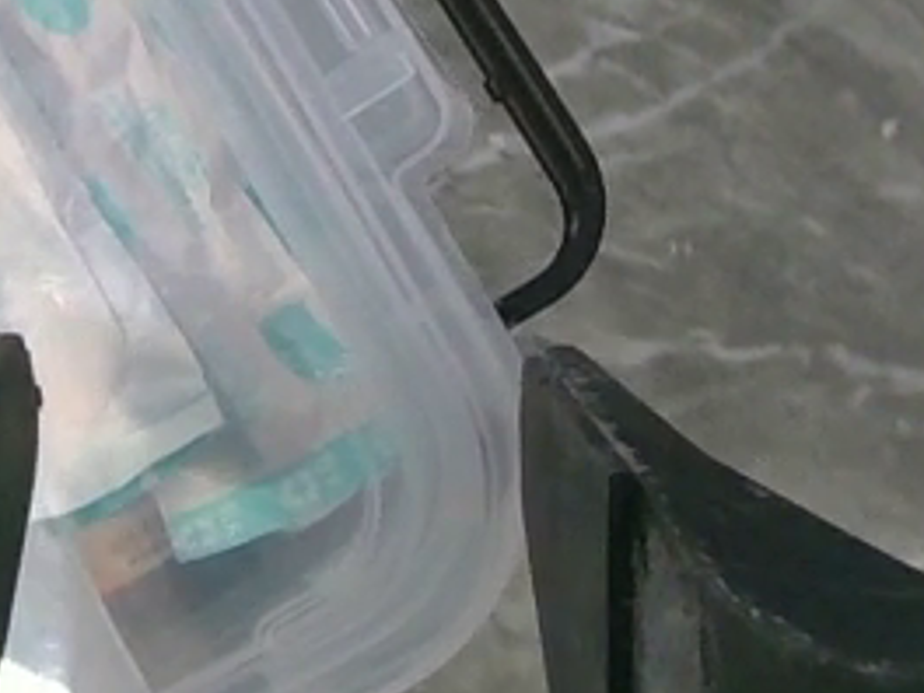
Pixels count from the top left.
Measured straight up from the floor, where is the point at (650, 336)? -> about 0 mm
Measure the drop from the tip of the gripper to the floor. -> about 130 mm
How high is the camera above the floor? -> about 276 mm
